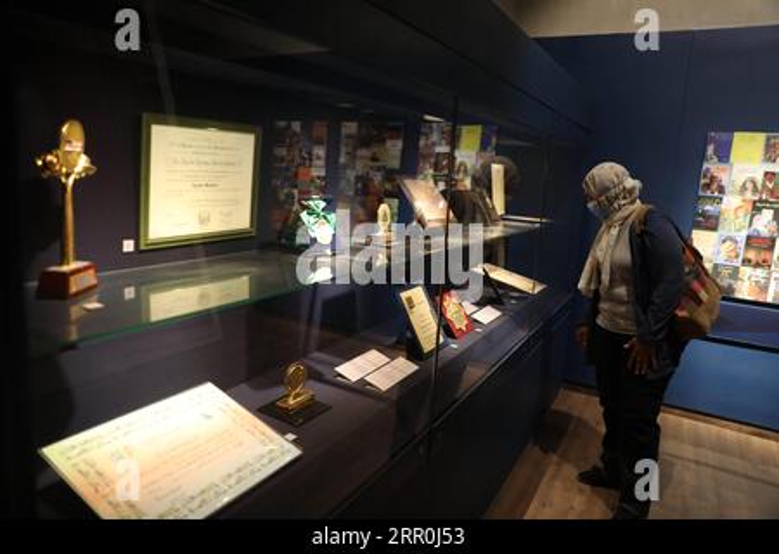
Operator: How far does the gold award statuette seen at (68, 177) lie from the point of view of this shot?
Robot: about 1.2 metres
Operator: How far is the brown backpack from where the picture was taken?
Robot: about 2.3 metres
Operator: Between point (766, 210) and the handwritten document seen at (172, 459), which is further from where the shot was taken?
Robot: point (766, 210)
